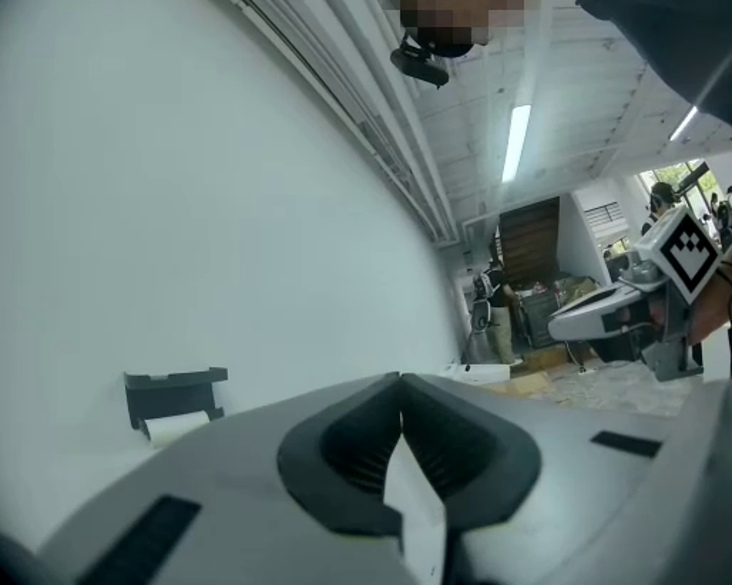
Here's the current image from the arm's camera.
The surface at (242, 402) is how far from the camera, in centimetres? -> Approximately 46.1 cm.
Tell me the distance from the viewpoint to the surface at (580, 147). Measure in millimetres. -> Approximately 1737 mm.
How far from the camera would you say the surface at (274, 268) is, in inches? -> Approximately 25.7 in.
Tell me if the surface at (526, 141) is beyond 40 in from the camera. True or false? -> True.
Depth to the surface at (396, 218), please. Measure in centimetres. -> Approximately 208.4 cm.
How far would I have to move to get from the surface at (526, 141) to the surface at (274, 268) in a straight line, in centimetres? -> Approximately 309.5 cm.
